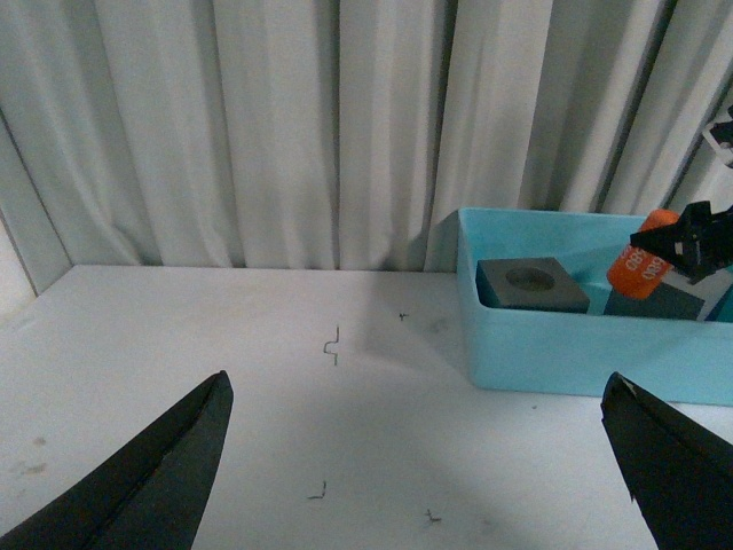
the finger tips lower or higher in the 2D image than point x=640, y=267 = lower
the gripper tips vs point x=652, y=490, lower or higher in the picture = higher
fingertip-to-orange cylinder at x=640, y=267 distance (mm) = 437
